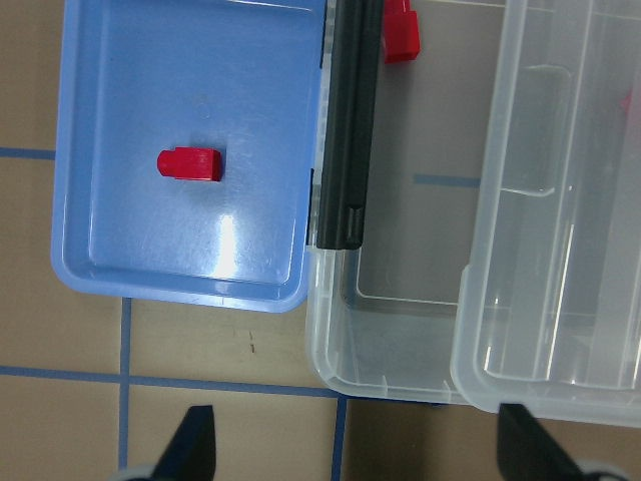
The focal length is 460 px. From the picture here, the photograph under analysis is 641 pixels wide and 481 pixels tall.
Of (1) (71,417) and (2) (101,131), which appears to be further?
(1) (71,417)

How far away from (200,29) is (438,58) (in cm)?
24.2

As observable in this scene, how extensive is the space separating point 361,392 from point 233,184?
10.19 inches

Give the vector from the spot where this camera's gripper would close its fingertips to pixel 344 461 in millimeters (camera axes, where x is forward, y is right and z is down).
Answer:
(355, 10, 188)

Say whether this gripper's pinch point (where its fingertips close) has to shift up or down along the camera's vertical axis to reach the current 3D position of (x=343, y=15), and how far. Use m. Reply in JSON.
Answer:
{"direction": "up", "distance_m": 0.203}

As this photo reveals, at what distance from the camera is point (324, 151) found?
1.022 feet

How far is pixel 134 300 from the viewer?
0.496m

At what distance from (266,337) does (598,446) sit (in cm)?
38.7

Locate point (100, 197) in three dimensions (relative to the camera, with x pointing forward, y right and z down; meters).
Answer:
(0.486, -0.235, -0.044)

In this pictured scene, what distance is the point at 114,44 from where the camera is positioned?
1.543 ft

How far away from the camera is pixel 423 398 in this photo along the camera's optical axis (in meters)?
0.323

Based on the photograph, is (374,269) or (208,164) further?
(374,269)

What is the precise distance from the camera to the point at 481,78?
0.469m

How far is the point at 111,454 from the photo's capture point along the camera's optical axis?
0.516 metres

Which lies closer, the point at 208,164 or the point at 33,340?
the point at 208,164

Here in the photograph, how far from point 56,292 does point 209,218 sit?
0.185 metres

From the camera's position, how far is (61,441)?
515 mm

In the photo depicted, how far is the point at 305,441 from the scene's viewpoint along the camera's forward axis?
1.682 ft

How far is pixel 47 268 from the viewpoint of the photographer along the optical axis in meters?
0.495

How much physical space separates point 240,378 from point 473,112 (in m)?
0.373

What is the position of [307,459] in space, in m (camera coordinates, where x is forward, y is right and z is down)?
(0.515, -0.019, 0.244)

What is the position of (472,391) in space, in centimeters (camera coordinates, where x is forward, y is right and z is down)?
(32.4, 10.3, 10.6)

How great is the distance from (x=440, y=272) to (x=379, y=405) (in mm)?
161

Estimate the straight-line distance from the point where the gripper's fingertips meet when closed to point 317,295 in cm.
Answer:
16.3

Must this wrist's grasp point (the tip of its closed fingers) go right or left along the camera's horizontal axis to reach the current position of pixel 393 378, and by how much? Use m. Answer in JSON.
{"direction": "right", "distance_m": 0.038}
